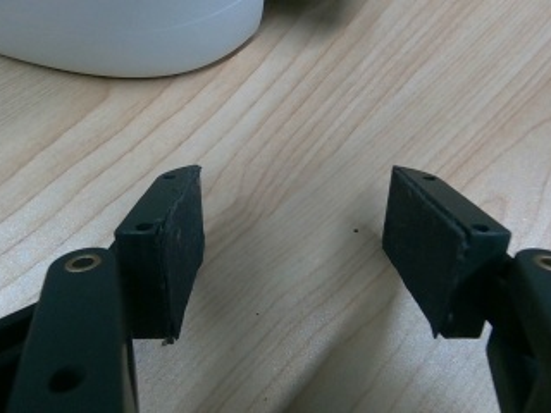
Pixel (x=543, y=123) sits 0.129 meters from the camera.
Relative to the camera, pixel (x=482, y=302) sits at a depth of 0.073 meters.
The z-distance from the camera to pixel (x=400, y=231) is 0.091 meters.
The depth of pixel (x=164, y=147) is 0.121 meters.
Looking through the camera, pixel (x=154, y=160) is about 0.119 meters away.
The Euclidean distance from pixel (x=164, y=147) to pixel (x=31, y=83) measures 0.059 meters.
